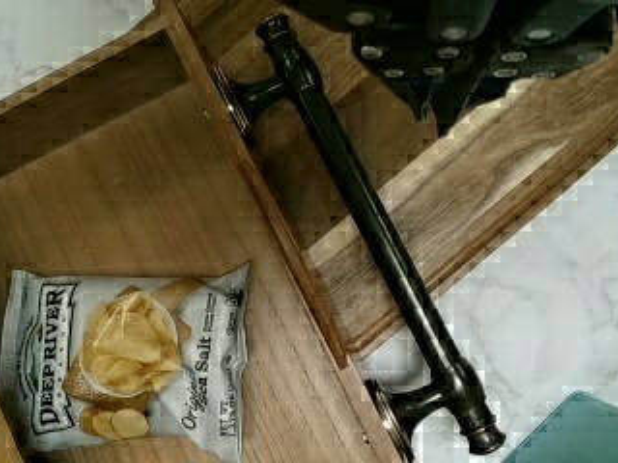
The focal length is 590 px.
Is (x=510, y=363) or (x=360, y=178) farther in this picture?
(x=510, y=363)

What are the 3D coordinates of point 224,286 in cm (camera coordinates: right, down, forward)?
(-5.7, 3.7, 40.4)

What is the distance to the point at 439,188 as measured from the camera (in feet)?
1.47

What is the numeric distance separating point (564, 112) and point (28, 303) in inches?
16.20

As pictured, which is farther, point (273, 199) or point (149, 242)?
point (149, 242)

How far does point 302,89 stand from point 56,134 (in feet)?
0.60

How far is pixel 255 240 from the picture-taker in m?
0.43

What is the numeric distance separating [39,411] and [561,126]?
41.8 centimetres

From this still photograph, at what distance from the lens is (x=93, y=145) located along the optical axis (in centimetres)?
44.9

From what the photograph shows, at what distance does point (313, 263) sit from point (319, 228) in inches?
1.05

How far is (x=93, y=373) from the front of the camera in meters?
0.39

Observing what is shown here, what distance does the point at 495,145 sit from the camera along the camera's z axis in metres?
0.45

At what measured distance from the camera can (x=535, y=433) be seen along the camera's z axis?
439mm

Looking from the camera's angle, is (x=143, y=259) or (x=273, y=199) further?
(x=143, y=259)

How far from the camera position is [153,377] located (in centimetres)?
39.2

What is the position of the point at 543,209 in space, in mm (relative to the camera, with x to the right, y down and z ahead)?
(179, -17, 453)

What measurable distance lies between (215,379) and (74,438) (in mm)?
109

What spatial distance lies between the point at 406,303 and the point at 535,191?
0.481ft

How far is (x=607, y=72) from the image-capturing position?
442mm

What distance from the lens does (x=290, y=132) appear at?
458mm

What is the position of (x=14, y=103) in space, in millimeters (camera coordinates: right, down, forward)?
(-191, -84, 390)
